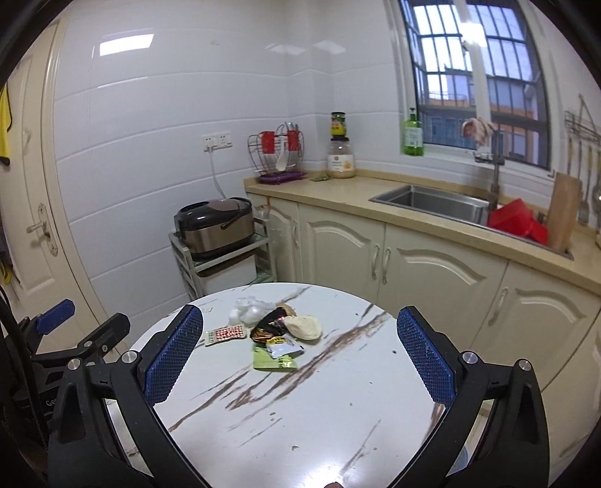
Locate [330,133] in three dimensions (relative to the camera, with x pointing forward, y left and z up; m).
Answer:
(1.278, -0.196, 0.654)

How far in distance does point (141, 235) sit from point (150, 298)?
0.34 meters

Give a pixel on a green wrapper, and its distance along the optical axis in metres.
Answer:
(273,361), 0.317 metres

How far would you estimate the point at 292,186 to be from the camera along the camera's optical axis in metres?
1.16

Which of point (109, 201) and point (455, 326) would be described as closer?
point (455, 326)

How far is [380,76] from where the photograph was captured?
3.238 ft

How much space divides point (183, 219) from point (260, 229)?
14.89 inches

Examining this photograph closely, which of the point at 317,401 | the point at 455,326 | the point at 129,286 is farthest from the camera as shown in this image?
the point at 129,286

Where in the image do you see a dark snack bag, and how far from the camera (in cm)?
(269,327), 38.3 cm

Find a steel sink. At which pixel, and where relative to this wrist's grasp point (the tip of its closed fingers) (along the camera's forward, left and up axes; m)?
(432, 203), offset (0.831, -0.637, 0.222)

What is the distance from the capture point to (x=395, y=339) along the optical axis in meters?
0.35

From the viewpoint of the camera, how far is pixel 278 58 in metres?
1.12

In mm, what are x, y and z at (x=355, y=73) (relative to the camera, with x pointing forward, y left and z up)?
(1073, -336, 996)

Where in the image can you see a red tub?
(515, 222)

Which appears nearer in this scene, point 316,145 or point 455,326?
point 455,326

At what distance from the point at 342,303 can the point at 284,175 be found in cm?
93.3

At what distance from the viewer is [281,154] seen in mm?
1195

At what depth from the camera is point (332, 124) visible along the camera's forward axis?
3.939 feet

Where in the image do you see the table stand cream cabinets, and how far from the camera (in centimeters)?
[413, 263], 67.9 centimeters

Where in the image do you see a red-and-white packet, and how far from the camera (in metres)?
(225,333), 0.390 metres

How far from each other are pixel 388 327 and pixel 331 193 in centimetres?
67.1

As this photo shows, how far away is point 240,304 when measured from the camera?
1.366ft

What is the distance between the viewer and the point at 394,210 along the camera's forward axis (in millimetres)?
698
